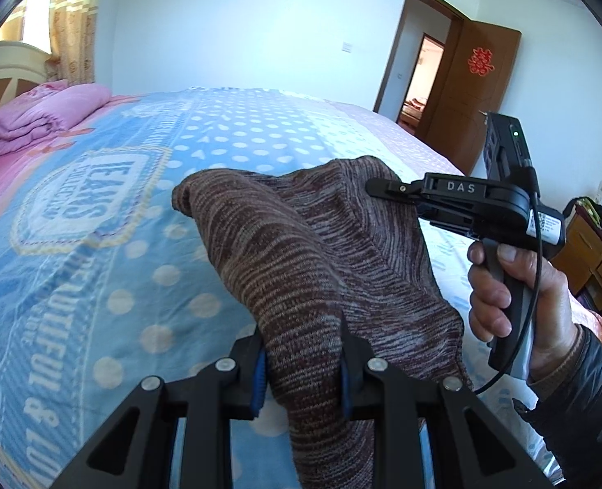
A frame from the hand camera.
Operator: Can you tell if the point at (x=210, y=376) is closer to the camera than the point at (x=458, y=70)? Answer yes or no.
Robot: yes
Operator: What's the camera depth reading for the point at (x=278, y=247)? Report lengths in millimeters. Roughly is fine.
Robot: 112mm
Operator: what depth is the point at (x=459, y=86) at
Report lengths in millimeters. Roughly is fine.
Robot: 1714mm
Operator: Which is the more faraway one, the point at (x=345, y=246) or the point at (x=357, y=73)?
Robot: the point at (x=357, y=73)
Operator: Estimate how far from the lens the point at (x=499, y=250) is. Report lengths in millimeters. Roughly is fine.
Robot: 136mm
Operator: how far the point at (x=499, y=250) from the point at (x=210, y=376)
Report lengths in millimeters. Roughly is fine.
Robot: 185mm
